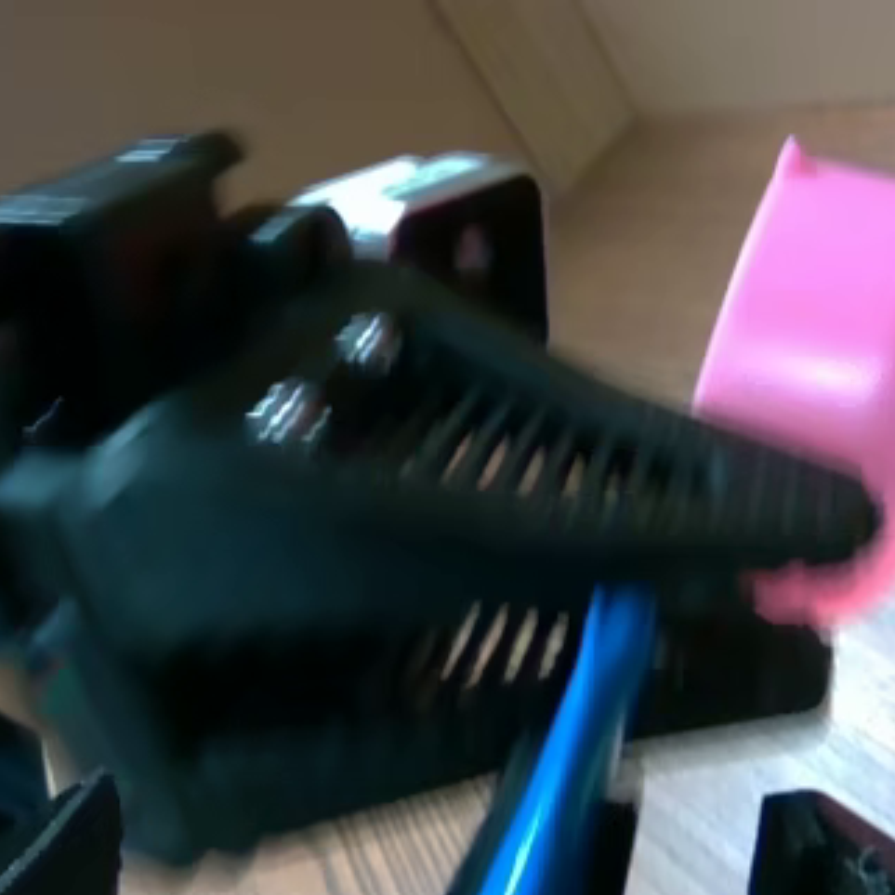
The pink scoop sits on which side of the fingers, left or right? Tell me briefly. Hmm, right.
The pink scoop — how far ahead of the fingertips along the approach axis? Tell me briefly. Roughly 4.0 centimetres.
